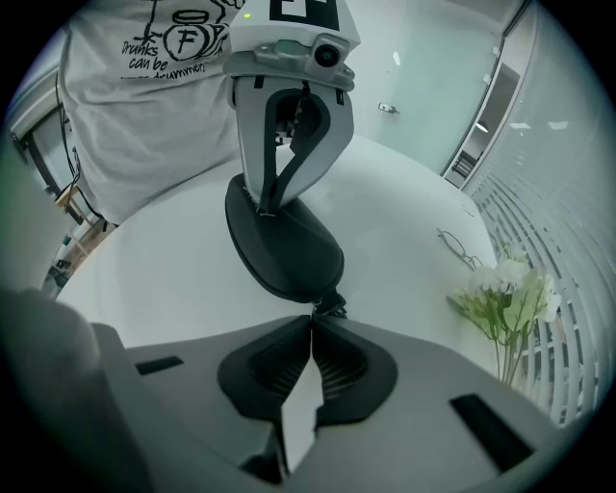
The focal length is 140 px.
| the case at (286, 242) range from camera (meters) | 0.095 |
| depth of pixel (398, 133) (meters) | 1.147 |
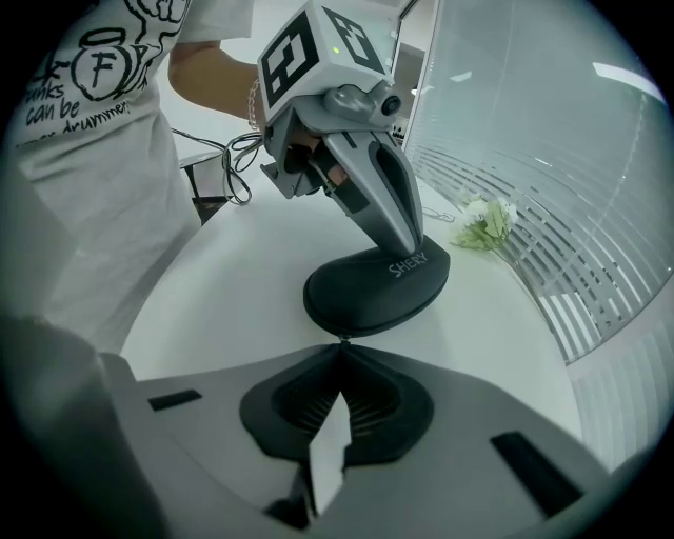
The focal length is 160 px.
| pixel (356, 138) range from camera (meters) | 0.084 |
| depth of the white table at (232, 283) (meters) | 0.145 |
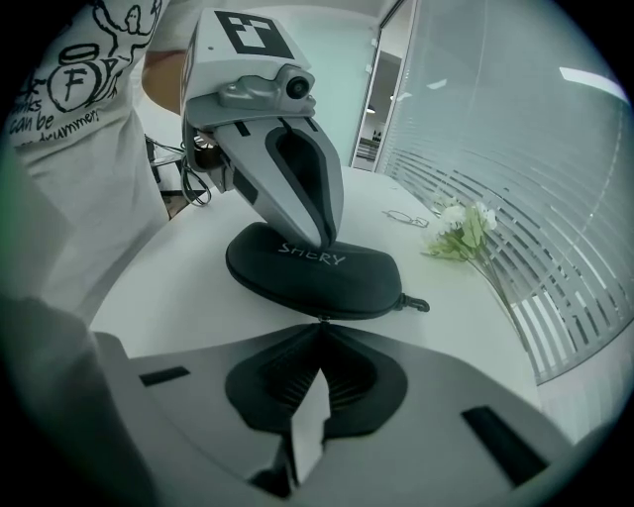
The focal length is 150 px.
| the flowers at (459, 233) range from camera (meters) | 0.180 |
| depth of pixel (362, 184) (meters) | 0.432 |
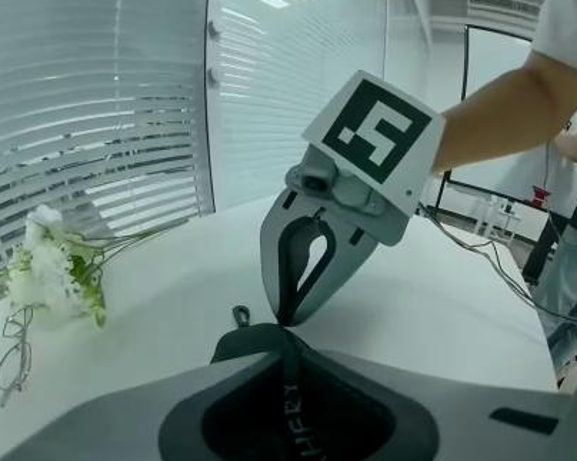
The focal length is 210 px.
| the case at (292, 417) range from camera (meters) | 0.086 |
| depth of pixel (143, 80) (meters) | 0.283 |
